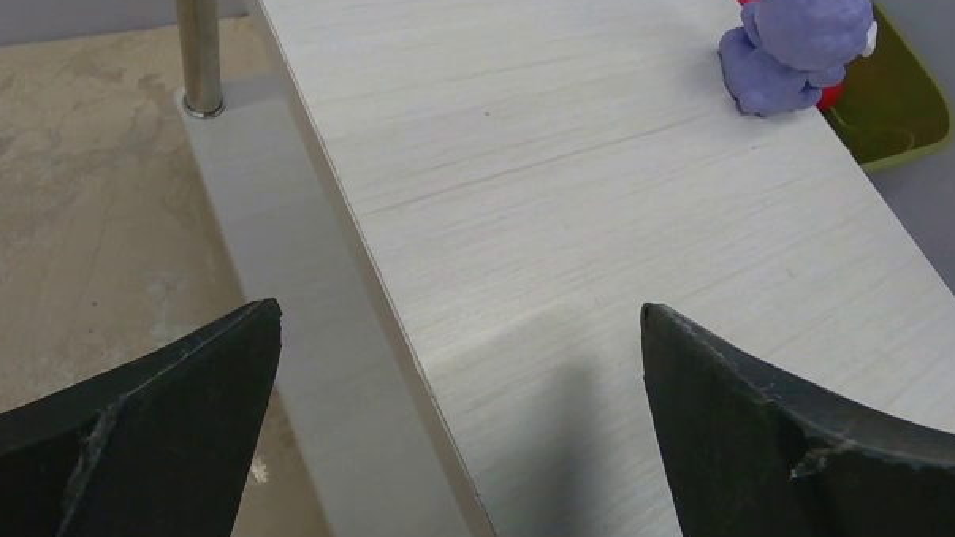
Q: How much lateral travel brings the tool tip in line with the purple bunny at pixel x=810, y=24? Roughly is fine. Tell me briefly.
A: 11 cm right, more or less.
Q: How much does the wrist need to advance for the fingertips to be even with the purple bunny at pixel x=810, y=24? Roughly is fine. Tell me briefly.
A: Around 9 cm forward.
